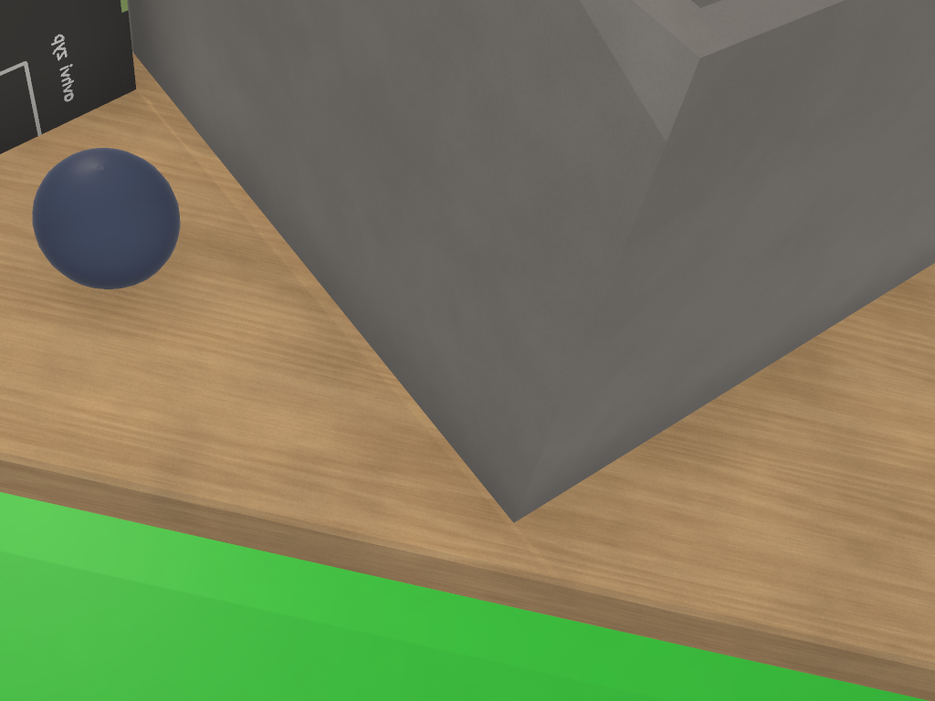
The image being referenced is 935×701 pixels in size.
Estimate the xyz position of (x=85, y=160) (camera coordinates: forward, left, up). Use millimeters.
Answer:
(420, 148, 73)

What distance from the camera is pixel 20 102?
479 mm

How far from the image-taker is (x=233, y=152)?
1.616 feet

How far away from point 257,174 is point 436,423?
0.141 metres

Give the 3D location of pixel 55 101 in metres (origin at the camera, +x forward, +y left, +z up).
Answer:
(0.494, 0.187, 0.113)

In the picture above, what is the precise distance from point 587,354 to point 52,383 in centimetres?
21.7

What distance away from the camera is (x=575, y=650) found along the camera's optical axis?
128.9 centimetres

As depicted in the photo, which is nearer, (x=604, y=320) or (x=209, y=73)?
(x=604, y=320)

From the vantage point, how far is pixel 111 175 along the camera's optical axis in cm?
41.7

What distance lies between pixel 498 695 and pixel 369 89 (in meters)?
0.997

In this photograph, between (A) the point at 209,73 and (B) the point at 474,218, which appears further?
(A) the point at 209,73

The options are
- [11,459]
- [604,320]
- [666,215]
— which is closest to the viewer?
[666,215]

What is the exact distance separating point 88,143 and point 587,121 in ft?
0.991

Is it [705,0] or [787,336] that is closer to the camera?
[787,336]

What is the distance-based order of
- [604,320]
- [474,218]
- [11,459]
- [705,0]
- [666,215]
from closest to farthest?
[666,215], [604,320], [474,218], [11,459], [705,0]

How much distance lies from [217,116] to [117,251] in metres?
0.101

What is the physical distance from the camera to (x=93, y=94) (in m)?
0.509

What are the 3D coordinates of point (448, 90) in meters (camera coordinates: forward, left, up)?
(0.332, 0.006, 0.079)

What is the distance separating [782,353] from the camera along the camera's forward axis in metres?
0.487

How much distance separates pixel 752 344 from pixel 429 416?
0.444ft

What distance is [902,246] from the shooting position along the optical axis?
0.482 meters

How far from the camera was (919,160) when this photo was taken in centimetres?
40.4

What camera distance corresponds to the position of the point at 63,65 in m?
0.484
